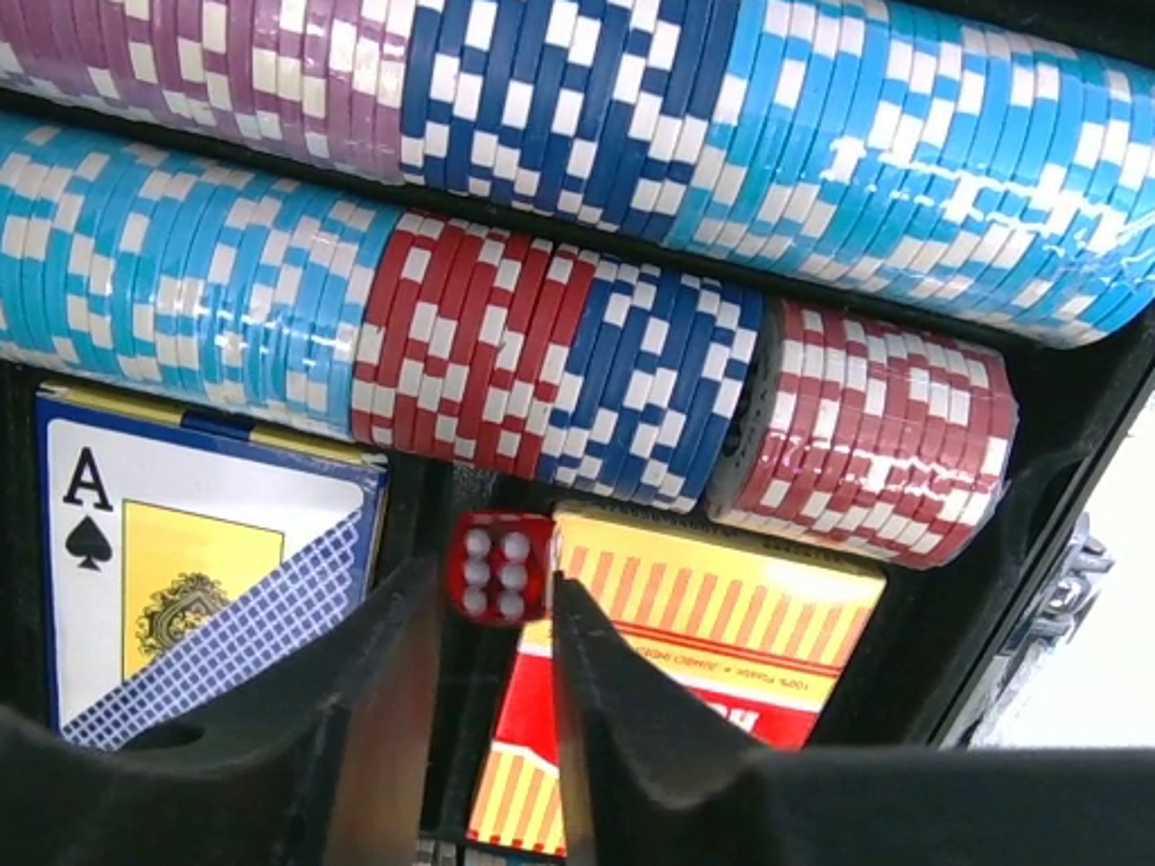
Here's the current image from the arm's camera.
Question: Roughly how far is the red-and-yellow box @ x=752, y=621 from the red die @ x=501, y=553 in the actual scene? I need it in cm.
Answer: 5 centimeters

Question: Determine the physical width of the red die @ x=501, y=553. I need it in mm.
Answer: 18 millimeters

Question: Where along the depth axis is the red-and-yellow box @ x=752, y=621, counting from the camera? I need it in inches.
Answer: 7 inches

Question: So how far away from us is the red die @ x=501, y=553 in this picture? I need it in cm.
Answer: 15 centimeters

